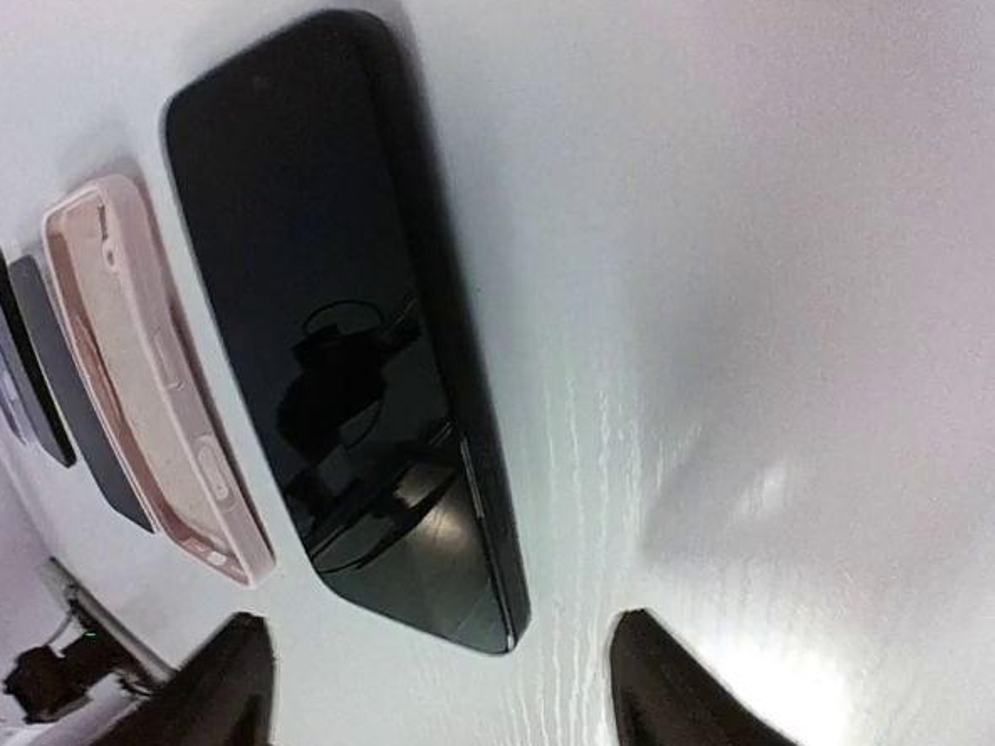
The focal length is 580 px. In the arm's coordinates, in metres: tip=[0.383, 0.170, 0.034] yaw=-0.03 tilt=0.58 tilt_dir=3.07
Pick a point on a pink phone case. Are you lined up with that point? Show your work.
Pink phone case: pixel (143, 401)
Spot straight below the gripper: (528, 536)
Offset right in the image ≈ -0.157 m
Offset up in the image ≈ -0.013 m (as if seen from straight overhead; perspective puts the point's pixel above the landing spot)
Image right, in the arm's axes = (cos(yaw), sin(yaw)) = (cos(-0.03), sin(-0.03)) = (1.000, -0.030)
Image up, in the arm's axes = (-sin(yaw), cos(yaw)) = (0.030, 1.000)
Move = offset right × image right + offset up × image up = -0.157 × (1.000, -0.030) + (-0.013) × (0.030, 1.000) = (-0.157, -0.008) m
Goal = tip + move = (0.383, 0.170) + (-0.157, -0.008) = (0.226, 0.162) m
Distance to move = √((-0.157)² + (-0.008)²) = 0.157 m
Lined up (within 0.02 m)? 0.157 ≥ 0.02, so no
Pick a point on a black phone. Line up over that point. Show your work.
Black phone: pixel (299, 150)
Spot straight below the gripper: (528, 536)
Offset right in the image ≈ -0.046 m
Offset up in the image ≈ 0.079 m
Image right, in the arm's axes = (cos(yaw), sin(yaw)) = (cos(-0.03), sin(-0.03)) = (1.000, -0.030)
Image up, in the arm's axes = (-sin(yaw), cos(yaw)) = (0.030, 1.000)
Move = offset right × image right + offset up × image up = -0.046 × (1.000, -0.030) + 0.079 × (0.030, 1.000) = (-0.044, 0.080) m
Goal = tip + move = (0.383, 0.170) + (-0.044, 0.080) = (0.339, 0.250) m
Distance to move = √((-0.044)² + 0.080²) = 0.091 m
Already lined up (within 0.02 m)? 0.091 ≥ 0.02, so no
